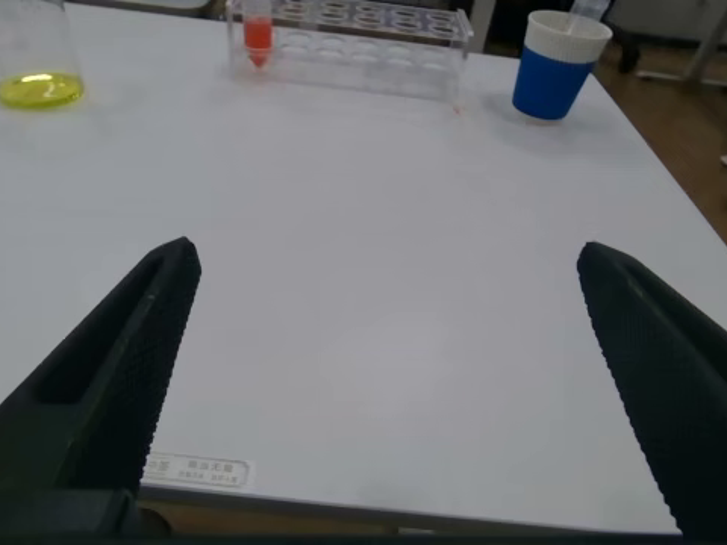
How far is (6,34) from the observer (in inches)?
14.90

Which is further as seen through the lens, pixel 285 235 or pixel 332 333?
pixel 285 235

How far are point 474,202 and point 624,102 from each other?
8.347ft

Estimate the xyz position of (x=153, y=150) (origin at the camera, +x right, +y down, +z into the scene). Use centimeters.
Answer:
(-17.1, -9.9, 39.7)

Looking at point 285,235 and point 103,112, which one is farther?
point 103,112

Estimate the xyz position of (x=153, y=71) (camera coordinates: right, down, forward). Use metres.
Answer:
(-0.216, -0.207, 0.501)

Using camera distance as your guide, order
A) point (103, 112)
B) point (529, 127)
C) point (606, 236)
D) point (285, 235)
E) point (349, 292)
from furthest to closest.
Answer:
point (529, 127) → point (103, 112) → point (606, 236) → point (285, 235) → point (349, 292)

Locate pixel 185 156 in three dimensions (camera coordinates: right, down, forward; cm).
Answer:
(-14.5, -9.4, 39.7)

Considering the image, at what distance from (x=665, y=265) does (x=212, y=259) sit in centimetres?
32.2

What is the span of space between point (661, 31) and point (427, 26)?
11.782 ft

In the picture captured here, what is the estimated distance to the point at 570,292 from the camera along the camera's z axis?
0.331 metres

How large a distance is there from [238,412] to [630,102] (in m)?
2.809

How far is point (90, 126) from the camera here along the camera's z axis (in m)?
0.413

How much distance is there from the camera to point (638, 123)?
231.7 cm

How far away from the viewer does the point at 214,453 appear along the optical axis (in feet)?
0.732

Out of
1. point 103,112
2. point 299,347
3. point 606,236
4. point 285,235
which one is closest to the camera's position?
point 299,347

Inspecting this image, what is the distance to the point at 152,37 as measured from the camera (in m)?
0.566

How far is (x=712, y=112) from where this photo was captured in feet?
8.241

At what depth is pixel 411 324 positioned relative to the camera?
0.967 ft

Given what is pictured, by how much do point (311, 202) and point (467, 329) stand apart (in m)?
0.153

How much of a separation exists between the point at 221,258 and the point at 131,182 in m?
0.111

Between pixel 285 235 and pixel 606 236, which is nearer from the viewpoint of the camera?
pixel 285 235

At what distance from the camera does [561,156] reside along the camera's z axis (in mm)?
467
